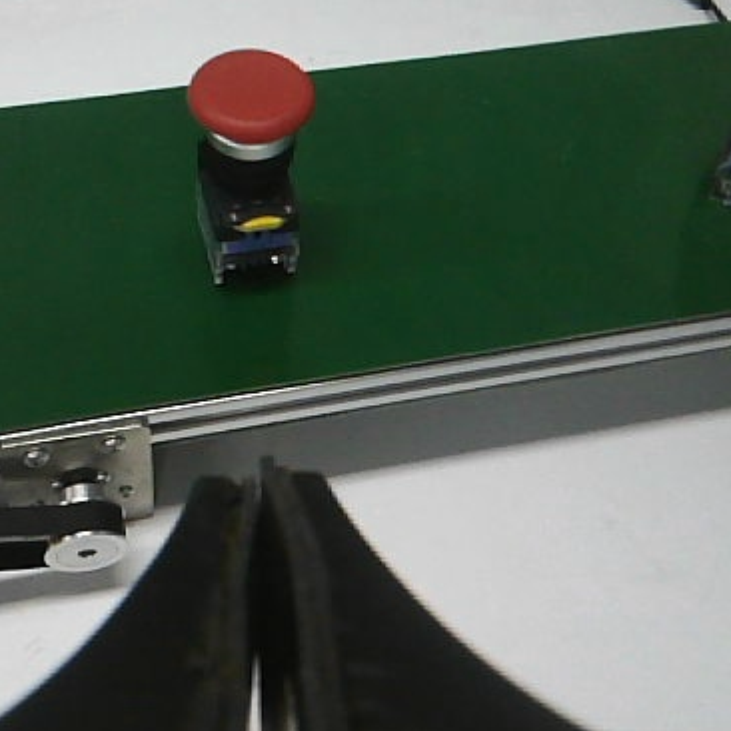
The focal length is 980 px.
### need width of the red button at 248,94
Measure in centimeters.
3.8 cm.

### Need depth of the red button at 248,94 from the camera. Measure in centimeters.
29.1 cm.

